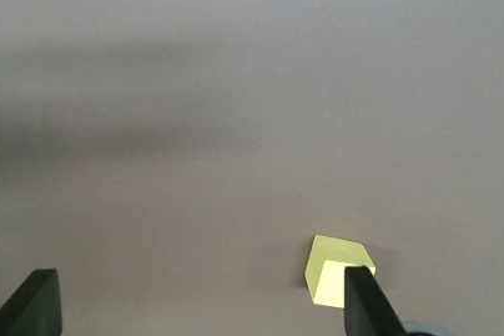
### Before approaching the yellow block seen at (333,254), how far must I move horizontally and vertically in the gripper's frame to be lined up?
132 millimetres right, then 172 millimetres down.

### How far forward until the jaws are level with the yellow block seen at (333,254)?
Approx. 394 millimetres.

